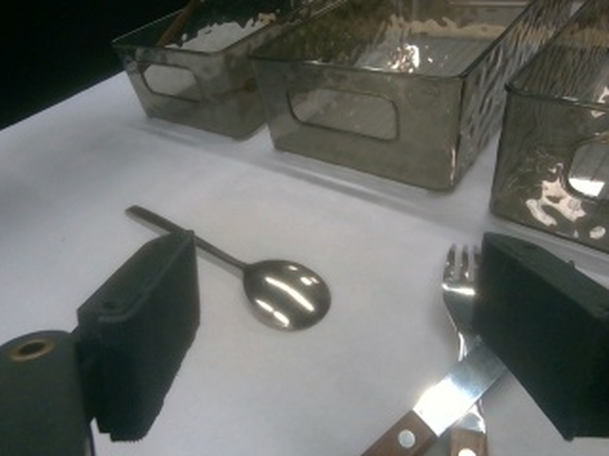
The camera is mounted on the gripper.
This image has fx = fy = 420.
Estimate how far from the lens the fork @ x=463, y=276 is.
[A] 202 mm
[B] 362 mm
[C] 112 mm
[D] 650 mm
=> [A] 202 mm
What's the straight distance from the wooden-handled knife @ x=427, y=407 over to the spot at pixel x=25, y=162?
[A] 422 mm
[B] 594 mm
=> [A] 422 mm
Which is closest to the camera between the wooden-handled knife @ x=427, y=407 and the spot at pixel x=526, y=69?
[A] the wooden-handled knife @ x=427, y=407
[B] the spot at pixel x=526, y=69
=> [A] the wooden-handled knife @ x=427, y=407
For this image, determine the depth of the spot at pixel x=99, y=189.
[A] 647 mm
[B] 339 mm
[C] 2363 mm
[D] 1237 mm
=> [B] 339 mm
